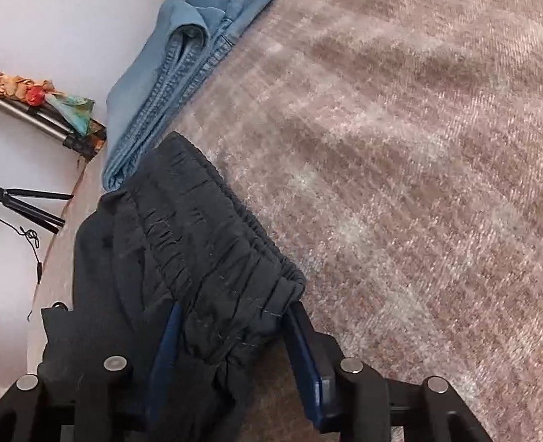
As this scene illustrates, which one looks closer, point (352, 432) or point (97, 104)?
point (352, 432)

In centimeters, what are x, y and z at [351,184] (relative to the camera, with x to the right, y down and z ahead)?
(3.5, -1.6, 12.8)

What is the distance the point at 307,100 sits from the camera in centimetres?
16.3

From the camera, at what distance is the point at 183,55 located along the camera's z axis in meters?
0.24

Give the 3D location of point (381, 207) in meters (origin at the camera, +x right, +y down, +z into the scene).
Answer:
(0.044, -0.005, 0.116)

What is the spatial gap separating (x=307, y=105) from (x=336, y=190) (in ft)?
0.19

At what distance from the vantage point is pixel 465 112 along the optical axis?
0.10 metres

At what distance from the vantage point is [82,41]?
388mm

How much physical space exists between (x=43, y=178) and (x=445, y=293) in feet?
2.35

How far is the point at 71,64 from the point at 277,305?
56.1 cm

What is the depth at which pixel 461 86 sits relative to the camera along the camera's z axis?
10.3cm

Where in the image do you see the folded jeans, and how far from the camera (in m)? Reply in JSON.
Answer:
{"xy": [175, 69], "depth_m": 0.239}

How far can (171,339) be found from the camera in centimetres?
8.7

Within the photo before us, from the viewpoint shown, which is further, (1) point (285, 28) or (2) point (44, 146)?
(2) point (44, 146)

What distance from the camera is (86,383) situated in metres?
0.06

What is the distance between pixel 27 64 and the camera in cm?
35.7

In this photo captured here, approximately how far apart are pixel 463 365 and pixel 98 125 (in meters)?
0.60

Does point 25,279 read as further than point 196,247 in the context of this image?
Yes
